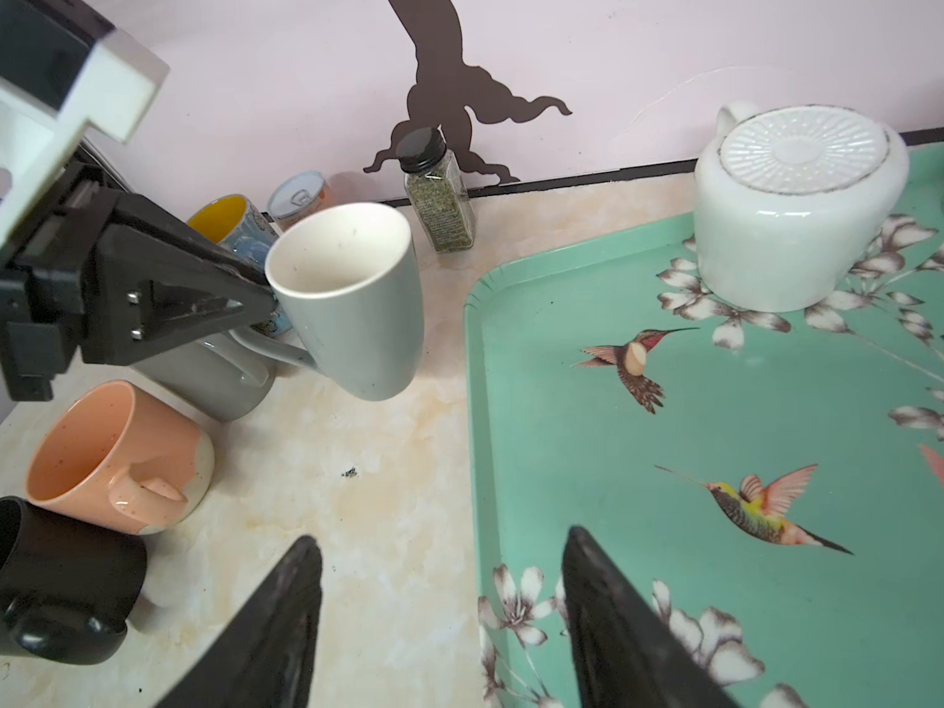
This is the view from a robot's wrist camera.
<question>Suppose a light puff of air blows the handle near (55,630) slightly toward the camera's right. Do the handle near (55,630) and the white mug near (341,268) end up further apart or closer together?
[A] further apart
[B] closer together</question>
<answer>B</answer>
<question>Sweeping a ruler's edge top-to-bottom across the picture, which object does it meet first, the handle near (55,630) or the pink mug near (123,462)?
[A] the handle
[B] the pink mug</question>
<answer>B</answer>
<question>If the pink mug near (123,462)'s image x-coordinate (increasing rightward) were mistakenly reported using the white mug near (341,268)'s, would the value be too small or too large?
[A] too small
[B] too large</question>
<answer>B</answer>
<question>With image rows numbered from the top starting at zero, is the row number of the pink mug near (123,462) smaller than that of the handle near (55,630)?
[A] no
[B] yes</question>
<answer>B</answer>
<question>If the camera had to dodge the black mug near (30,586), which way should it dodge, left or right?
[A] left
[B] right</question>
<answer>B</answer>
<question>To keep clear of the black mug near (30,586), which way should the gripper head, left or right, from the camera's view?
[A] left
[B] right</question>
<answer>B</answer>
